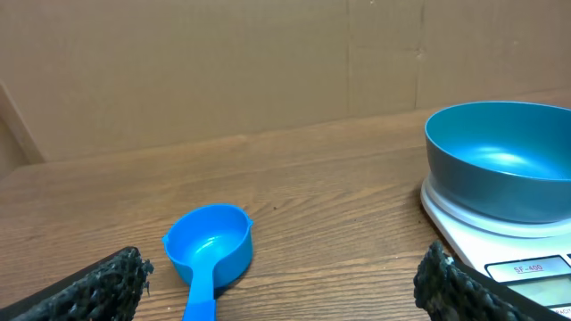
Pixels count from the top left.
> Does the distance from the fingertips to the scale at (518, 252), in a straight line, come to at most 10 centimeters? Format: JSON
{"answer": false}
> Which way — left or right — should the gripper slide to line up with the TARE button at (538, 267)? Format: JSON
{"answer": "right"}
> Does the gripper undershoot the TARE button at (538, 267) with its fingertips when it advances 5 centimeters in its pointing direction? Format: JSON
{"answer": true}
